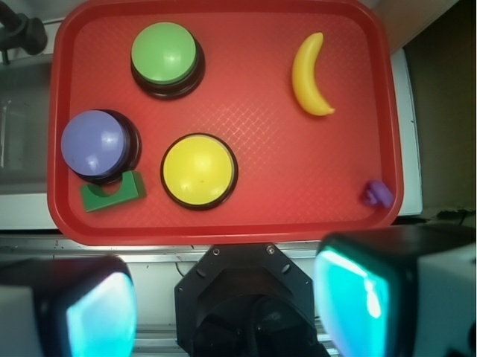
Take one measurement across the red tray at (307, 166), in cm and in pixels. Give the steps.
Physical span ≈ 39.2 cm
Edges: (50, 123), (397, 120)
Apparent span = √((397 − 50)² + (123 − 120)²) = 347 px
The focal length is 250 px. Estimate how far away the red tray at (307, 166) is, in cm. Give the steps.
Distance = focal length × physical span ÷ apparent span = 250 × 39.2 ÷ 347 = 28.2 cm
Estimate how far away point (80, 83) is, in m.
0.277
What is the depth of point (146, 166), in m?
0.273
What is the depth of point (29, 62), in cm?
29.0
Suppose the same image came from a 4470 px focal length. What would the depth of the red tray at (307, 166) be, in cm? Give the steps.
Distance = focal length × physical span ÷ apparent span = 4470 × 39.2 ÷ 347 = 505.0 cm
